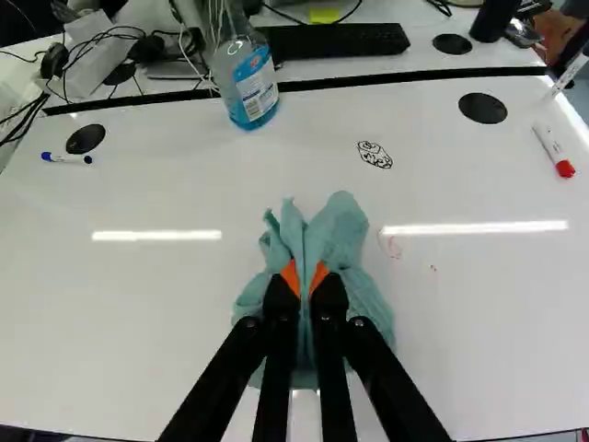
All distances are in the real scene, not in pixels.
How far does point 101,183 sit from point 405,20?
812 millimetres

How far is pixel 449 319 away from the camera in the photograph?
0.278 meters

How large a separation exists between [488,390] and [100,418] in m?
0.463

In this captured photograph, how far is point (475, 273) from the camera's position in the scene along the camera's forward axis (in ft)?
0.981

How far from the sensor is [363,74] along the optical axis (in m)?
0.485

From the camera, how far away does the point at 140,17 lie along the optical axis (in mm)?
543

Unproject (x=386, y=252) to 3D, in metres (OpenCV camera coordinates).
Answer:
(0.123, 0.033, 0.320)

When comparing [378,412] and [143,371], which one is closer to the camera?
[378,412]

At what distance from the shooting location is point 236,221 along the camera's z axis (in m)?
0.360

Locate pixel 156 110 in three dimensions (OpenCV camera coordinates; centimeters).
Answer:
(-32.7, -27.0, 48.6)

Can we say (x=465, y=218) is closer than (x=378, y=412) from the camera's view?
No

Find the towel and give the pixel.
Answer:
[339, 231]

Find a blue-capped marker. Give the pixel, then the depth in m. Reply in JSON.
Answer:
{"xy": [66, 159], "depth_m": 0.433}

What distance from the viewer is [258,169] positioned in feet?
1.314

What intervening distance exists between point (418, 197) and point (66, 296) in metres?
0.563

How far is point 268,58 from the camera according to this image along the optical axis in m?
0.372

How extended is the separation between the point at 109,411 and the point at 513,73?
94.1cm

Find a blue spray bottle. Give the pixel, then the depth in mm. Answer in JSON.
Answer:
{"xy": [253, 87], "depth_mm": 378}

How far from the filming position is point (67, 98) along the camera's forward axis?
1.668 ft

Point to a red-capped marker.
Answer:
[554, 152]

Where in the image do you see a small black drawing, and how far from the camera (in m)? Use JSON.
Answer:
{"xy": [375, 156], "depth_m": 0.395}
